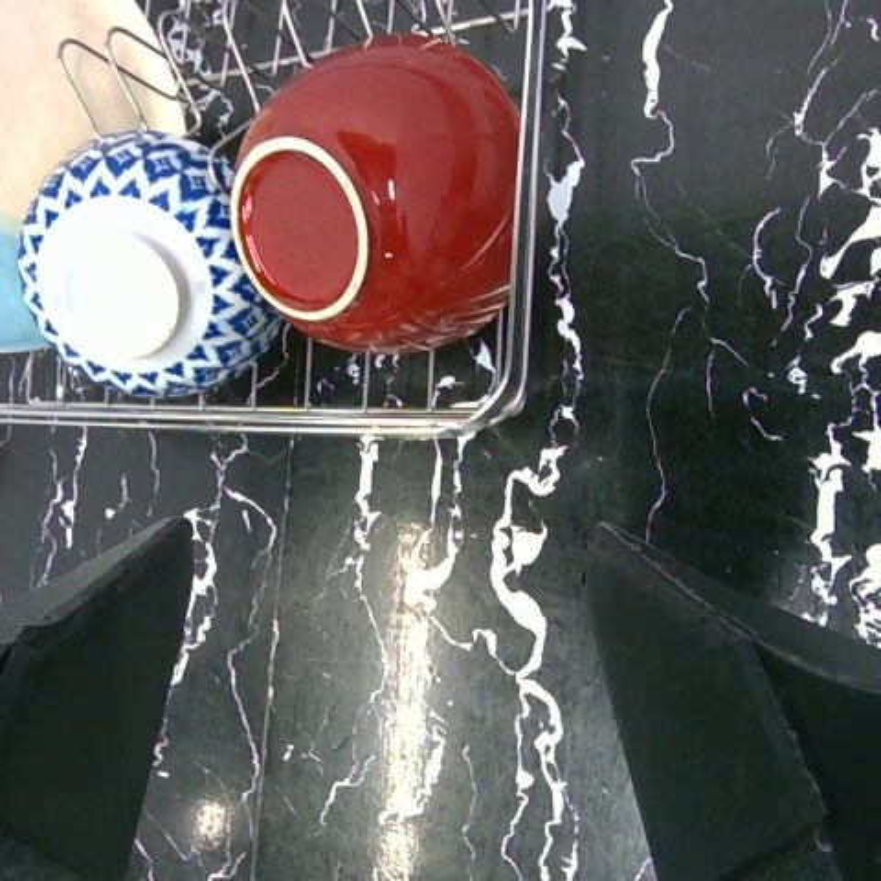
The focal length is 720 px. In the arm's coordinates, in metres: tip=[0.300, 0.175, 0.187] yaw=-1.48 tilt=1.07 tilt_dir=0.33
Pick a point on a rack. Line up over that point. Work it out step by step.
Rack: at (232, 50)
Where the gripper would land: (549, 547)
Error right in the picture ≈ -0.160 m
Error up in the picture ≈ 0.274 m
Picture right, in the arm's axes = (cos(yaw), sin(yaw)) = (cos(-1.48), sin(-1.48)) = (0.091, -0.996)
Picture up, in the arm's axes = (-sin(yaw), cos(yaw)) = (0.996, 0.091)
Move = error right * picture right + error up * picture up = -0.160 * (0.091, -0.996) + 0.274 * (0.996, 0.091) = (0.258, 0.184) m
New position = tip + move = (0.300, 0.175) + (0.258, 0.184) = (0.558, 0.359) m
Distance to move = sqrt(0.258^2 + 0.184^2) = 0.317 m
Lined up to begin with (within 0.02 m)? 0.317 >= 0.02, so no
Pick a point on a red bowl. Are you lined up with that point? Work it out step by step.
Red bowl: at (375, 193)
Where the gripper would land: (549, 547)
Error right in the picture ≈ -0.024 m
Error up in the picture ≈ 0.107 m
Picture right, in the arm's axes = (cos(yaw), sin(yaw)) = (cos(-1.48), sin(-1.48)) = (0.091, -0.996)
Picture up, in the arm's axes = (-sin(yaw), cos(yaw)) = (0.996, 0.091)
Move = error right * picture right + error up * picture up = -0.024 * (0.091, -0.996) + 0.107 * (0.996, 0.091) = (0.104, 0.034) m
New position = tip + move = (0.300, 0.175) + (0.104, 0.034) = (0.404, 0.209) m
Distance to move = sqrt(0.104^2 + 0.034^2) = 0.109 m
Lined up (within 0.02 m)? 0.109 >= 0.02, so no
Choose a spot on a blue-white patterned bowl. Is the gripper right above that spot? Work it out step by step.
Blue-white patterned bowl: at (138, 292)
Where the gripper would land: (549, 547)
Error right in the picture ≈ -0.128 m
Error up in the picture ≈ 0.096 m
Picture right, in the arm's axes = (cos(yaw), sin(yaw)) = (cos(-1.48), sin(-1.48)) = (0.091, -0.996)
Picture up, in the arm's axes = (-sin(yaw), cos(yaw)) = (0.996, 0.091)
Move = error right * picture right + error up * picture up = -0.128 * (0.091, -0.996) + 0.096 * (0.996, 0.091) = (0.084, 0.136) m
New position = tip + move = (0.300, 0.175) + (0.084, 0.136) = (0.384, 0.311) m
Distance to move = sqrt(0.084^2 + 0.136^2) = 0.160 m
Lined up (within 0.02 m)? 0.160 >= 0.02, so no
